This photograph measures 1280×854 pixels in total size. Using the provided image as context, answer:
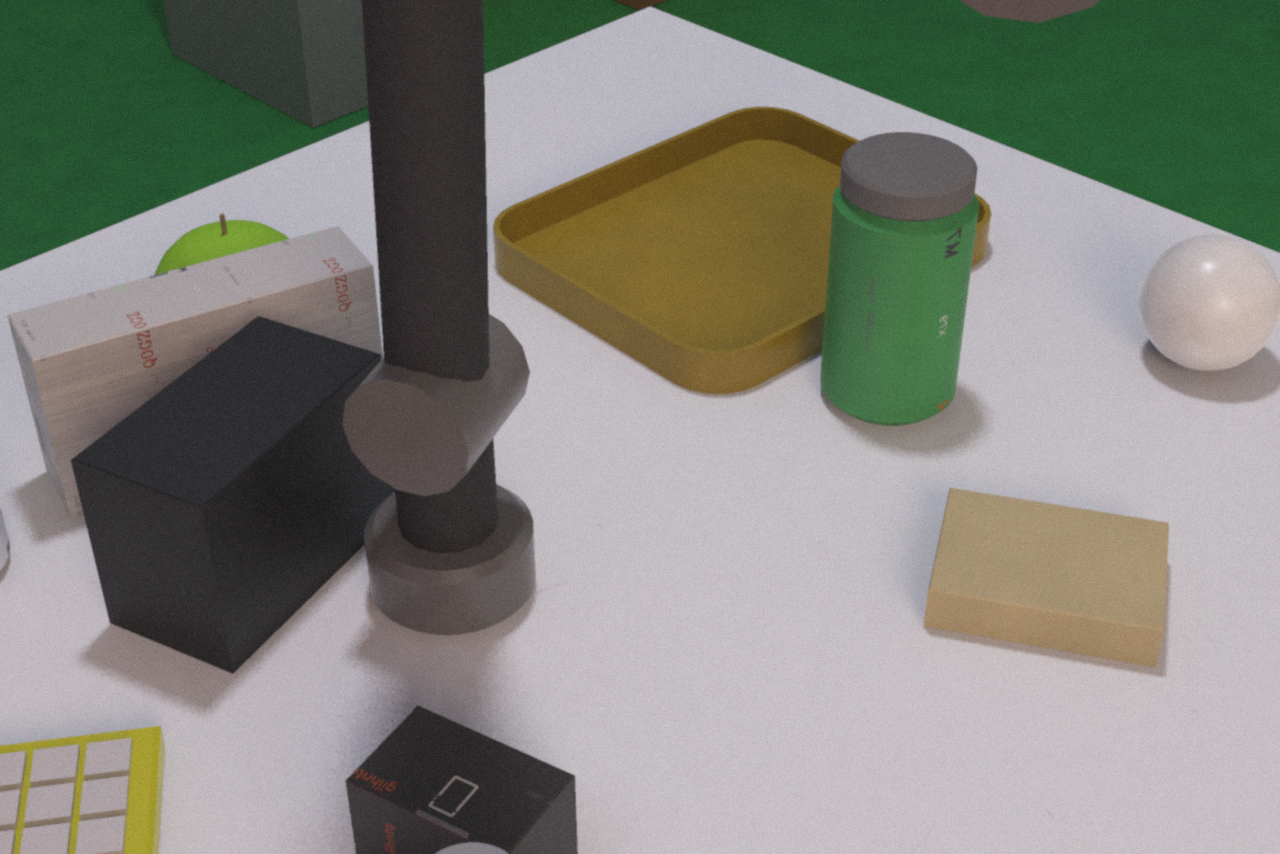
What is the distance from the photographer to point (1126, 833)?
642 millimetres

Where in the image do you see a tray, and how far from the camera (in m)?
(695, 248), 0.972 m

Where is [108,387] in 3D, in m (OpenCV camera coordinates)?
(-0.229, -0.017, 0.762)

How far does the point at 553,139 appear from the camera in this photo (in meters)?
1.084

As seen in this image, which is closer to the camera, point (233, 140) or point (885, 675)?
point (885, 675)

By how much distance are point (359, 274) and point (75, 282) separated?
9.19 inches

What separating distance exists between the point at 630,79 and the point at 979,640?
550mm

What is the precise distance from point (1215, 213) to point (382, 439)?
74.83 inches

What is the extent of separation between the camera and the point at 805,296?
932 millimetres

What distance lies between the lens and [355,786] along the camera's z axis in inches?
23.61

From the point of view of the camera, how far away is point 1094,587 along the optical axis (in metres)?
0.718

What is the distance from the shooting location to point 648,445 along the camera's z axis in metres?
0.832

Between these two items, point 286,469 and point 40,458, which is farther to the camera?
point 40,458

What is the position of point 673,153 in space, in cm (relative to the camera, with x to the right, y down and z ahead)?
(2.0, -16.0, 103.8)

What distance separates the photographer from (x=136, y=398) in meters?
0.772

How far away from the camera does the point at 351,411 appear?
0.674m

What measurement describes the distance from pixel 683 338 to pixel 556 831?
1.154 ft

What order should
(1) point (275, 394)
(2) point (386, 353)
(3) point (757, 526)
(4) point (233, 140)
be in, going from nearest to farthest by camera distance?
(2) point (386, 353), (1) point (275, 394), (3) point (757, 526), (4) point (233, 140)
